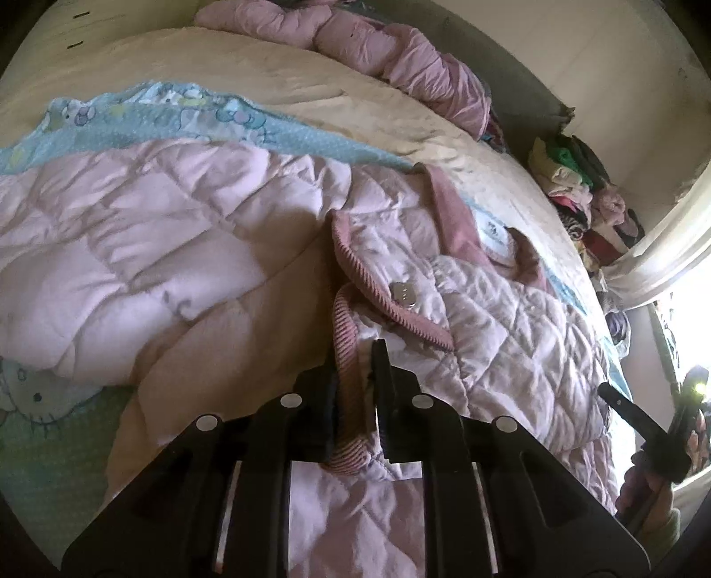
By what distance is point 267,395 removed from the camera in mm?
103

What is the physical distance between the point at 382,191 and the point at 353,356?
6.35 inches

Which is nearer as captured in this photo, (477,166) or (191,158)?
(191,158)

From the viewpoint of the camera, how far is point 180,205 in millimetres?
124

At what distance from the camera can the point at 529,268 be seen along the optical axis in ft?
0.987

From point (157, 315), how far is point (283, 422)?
0.069 m

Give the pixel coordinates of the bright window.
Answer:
(693, 311)

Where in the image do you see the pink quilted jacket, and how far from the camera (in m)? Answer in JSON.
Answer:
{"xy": [187, 249], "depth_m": 0.112}

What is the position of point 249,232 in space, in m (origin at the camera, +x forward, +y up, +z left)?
(0.141, 0.028, 0.058)

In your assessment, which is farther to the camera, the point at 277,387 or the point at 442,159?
the point at 442,159

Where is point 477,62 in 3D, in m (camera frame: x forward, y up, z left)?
(1.107, 1.312, -0.729)

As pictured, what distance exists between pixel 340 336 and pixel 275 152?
0.524 feet

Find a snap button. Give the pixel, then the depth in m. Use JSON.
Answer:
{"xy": [403, 295], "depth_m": 0.133}

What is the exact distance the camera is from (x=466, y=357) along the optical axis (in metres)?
0.132

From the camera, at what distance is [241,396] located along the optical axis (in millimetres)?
96

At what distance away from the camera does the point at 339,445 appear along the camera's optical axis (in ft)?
0.265

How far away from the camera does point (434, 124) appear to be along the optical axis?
0.721 m

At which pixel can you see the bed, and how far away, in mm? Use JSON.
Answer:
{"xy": [276, 89], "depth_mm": 387}

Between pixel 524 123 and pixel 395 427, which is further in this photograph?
pixel 524 123

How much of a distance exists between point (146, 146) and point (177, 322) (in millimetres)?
136

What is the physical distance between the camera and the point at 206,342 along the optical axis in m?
0.098
